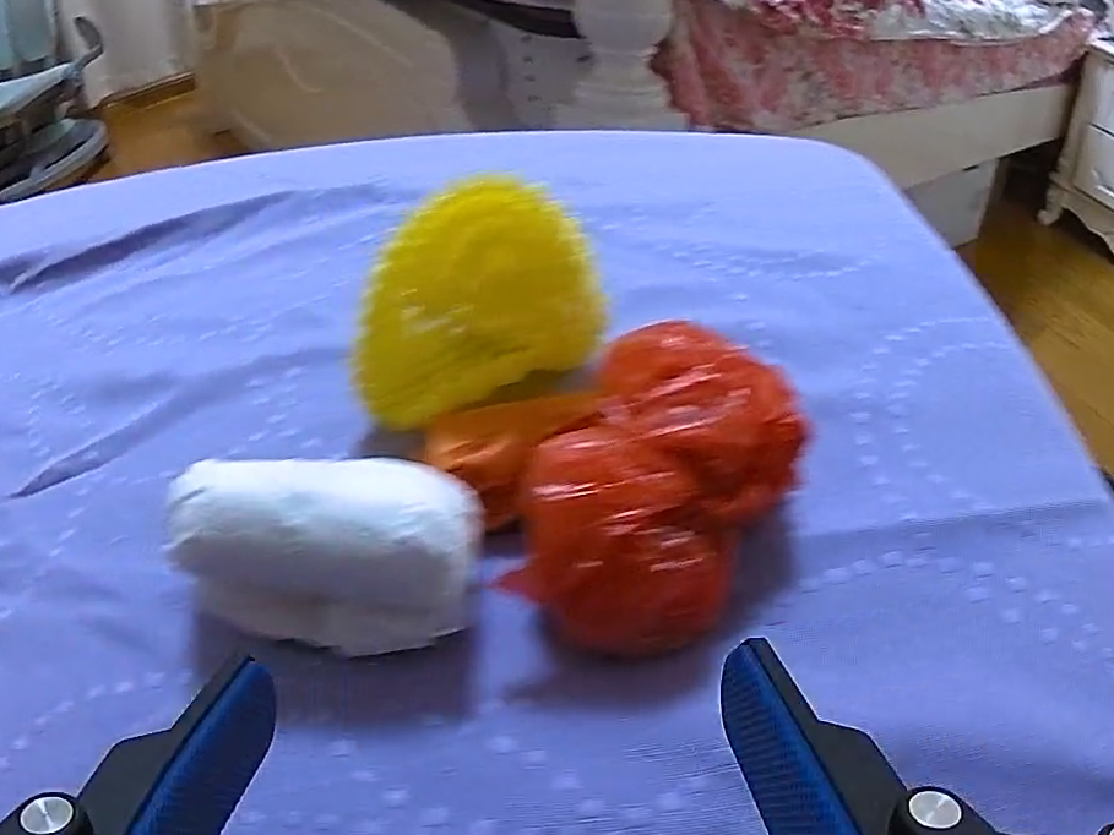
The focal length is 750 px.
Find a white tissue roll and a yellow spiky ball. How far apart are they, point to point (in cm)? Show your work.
White tissue roll: pixel (365, 533), depth ~ 13.7 cm
Yellow spiky ball: pixel (482, 295), depth ~ 16.8 cm
Gap across the image ~ 5.5 cm
Depth gap = 16.8 - 13.7 = 3.1 cm
Distance = sqrt(gap across the image**2 + depth gap**2) = sqrt(5.5**2 + 3.1**2) = 6.3 cm
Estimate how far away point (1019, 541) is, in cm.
16.0
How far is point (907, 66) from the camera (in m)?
0.87
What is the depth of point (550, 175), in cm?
31.3
